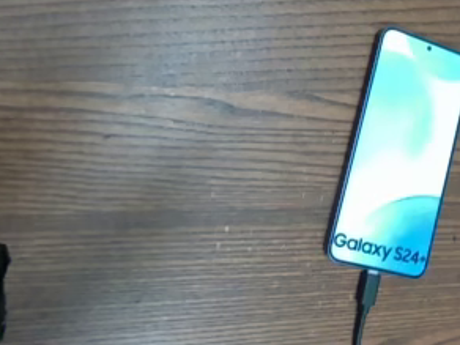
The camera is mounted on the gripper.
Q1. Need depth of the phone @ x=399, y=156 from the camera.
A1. Approximately 33.9 cm.

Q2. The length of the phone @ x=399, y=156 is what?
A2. Approximately 15.5 cm.

